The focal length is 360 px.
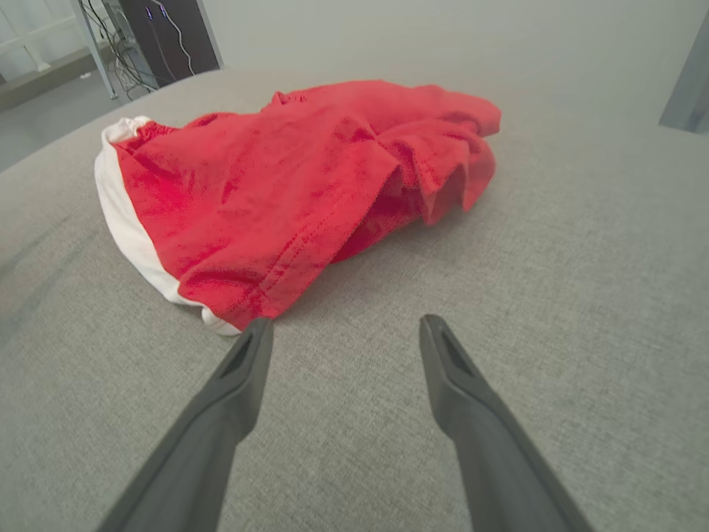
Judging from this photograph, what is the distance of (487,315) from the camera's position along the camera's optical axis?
169mm

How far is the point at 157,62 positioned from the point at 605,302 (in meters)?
1.70

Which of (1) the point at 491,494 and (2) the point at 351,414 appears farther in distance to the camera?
(2) the point at 351,414

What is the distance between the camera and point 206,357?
18.0 centimetres

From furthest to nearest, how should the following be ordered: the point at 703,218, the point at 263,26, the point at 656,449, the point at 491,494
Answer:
the point at 263,26
the point at 703,218
the point at 656,449
the point at 491,494

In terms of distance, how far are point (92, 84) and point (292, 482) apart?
2316mm

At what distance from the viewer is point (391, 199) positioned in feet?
0.60

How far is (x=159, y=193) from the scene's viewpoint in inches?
9.58

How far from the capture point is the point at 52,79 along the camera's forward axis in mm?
1793

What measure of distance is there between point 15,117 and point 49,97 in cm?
20.7

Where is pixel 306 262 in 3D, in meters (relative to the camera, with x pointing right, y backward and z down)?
(-0.021, -0.162, -0.001)

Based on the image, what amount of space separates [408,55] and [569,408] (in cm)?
69.5

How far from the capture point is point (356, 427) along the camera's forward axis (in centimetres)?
14.4

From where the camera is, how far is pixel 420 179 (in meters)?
0.16

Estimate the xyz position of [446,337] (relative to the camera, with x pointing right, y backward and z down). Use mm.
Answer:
(24, -96, 19)

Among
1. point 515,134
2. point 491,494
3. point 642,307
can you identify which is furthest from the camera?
point 515,134

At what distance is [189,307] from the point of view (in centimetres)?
20.4

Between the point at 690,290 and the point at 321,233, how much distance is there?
170 millimetres

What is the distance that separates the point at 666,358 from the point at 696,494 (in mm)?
51

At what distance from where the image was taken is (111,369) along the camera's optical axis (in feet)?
0.61

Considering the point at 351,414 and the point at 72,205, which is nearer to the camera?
the point at 351,414

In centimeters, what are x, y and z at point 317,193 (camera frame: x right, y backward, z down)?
(-1.7, -17.0, -3.3)

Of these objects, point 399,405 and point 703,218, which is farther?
point 703,218
